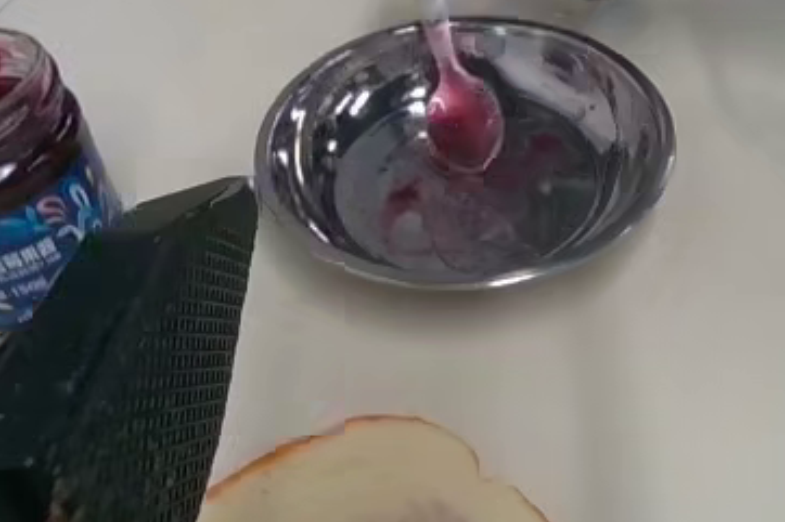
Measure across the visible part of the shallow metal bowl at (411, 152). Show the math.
Real span ≈ 13.5 cm
Edge pixels: (259, 152), (673, 152)
Span in pixels = 673 - 259 = 414 px
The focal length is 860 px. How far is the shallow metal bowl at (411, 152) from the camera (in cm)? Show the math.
Depth = focal length * real span / span in pixels = 860 * 13.5 / 414 = 28.0 cm
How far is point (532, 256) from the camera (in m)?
0.269
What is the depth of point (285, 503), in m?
0.206
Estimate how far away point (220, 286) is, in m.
0.088
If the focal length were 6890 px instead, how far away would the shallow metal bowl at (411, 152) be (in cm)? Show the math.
Depth = focal length * real span / span in pixels = 6890 * 13.5 / 414 = 224.7 cm
